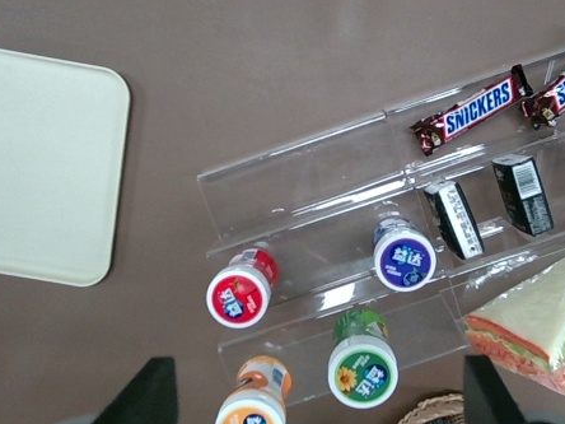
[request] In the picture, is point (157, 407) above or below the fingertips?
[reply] below
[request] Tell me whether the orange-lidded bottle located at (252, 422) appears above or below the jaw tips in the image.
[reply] below
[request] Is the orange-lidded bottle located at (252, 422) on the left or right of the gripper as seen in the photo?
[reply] left
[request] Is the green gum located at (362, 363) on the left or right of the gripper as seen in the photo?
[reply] right
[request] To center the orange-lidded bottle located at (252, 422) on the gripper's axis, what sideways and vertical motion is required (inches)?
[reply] left 2.8, then down 6.1
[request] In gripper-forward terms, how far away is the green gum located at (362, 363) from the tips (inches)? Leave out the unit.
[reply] 8.5
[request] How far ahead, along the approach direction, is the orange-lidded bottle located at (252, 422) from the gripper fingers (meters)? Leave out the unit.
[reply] 0.209
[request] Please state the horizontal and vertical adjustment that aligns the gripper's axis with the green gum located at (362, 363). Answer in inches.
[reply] right 0.5, then down 4.3
